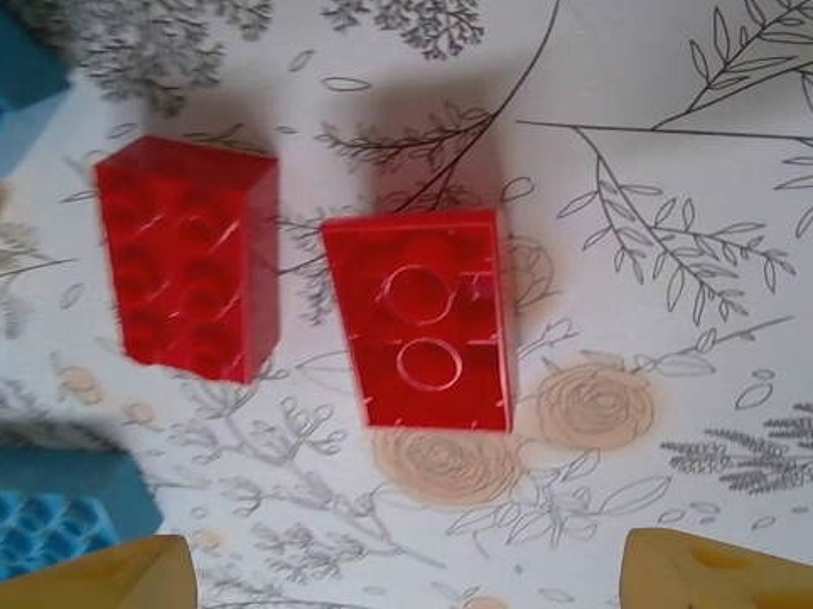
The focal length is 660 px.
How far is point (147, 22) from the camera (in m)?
0.129
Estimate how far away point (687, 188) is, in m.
0.123
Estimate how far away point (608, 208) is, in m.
0.129
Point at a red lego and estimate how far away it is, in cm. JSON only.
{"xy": [189, 211], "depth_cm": 12.5}
